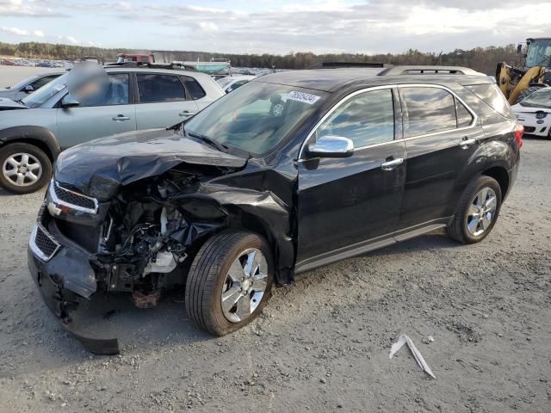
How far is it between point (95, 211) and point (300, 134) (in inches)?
62.3

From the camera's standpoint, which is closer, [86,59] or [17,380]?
[17,380]

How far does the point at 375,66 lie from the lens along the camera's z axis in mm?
4965

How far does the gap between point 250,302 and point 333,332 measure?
66cm

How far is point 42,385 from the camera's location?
2.78 meters

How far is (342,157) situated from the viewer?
348cm

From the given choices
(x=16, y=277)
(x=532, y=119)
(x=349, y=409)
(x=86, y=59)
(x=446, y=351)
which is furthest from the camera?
(x=532, y=119)

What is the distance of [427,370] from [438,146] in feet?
7.06

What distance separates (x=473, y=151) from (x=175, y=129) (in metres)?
3.00

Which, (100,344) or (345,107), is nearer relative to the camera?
(100,344)

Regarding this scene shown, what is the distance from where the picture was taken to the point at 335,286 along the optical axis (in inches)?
162

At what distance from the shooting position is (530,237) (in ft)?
18.0

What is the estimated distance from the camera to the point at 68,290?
9.86ft

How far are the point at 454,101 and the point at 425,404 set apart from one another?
10.0ft

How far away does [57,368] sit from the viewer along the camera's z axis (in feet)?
9.61

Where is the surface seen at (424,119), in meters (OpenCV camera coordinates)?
(1.39, -0.82, 4.29)

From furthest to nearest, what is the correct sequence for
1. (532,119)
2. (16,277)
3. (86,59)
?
(532,119) → (86,59) → (16,277)

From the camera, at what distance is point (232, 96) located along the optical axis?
15.1 ft

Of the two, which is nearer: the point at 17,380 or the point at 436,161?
the point at 17,380

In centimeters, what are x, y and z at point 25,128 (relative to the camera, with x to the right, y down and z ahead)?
(-347, -108, 635)

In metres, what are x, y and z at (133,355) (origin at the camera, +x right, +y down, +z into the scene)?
(-0.96, 1.01, 3.09)

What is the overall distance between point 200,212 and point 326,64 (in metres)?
2.94

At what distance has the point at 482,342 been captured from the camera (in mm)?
3367
